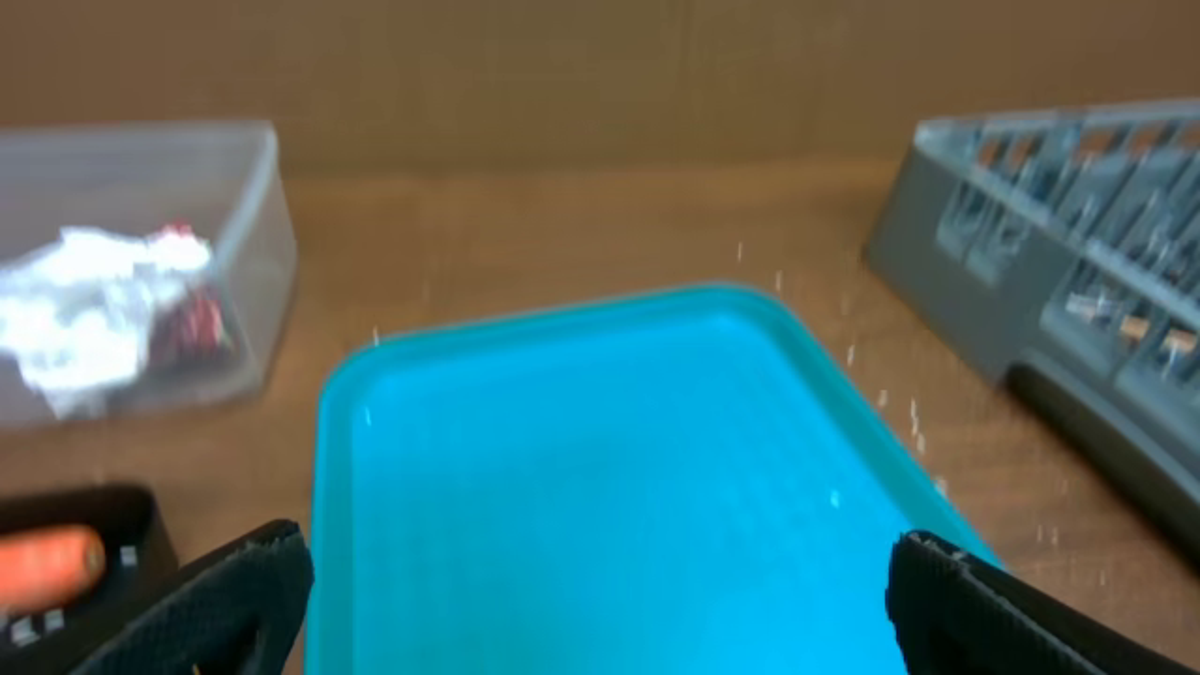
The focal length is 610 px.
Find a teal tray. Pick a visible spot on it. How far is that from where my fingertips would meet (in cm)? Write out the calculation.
Where the fingertips would meet: at (596, 555), depth ≈ 9.5 cm
Teal tray: at (623, 490), depth ≈ 31.9 cm
Ahead = object depth - fingertip depth = 31.9 - 9.5 = 22.4 cm
Right of the fingertips ≈ 1.2 cm
Down from the fingertips ≈ 4.5 cm
Total distance = sqrt(ahead^2 + right^2 + down^2) = sqrt(22.4^2 + 1.2^2 + 4.5^2) = 22.9 cm
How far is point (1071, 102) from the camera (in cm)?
65.2
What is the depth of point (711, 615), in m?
0.27
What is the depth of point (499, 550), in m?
0.29
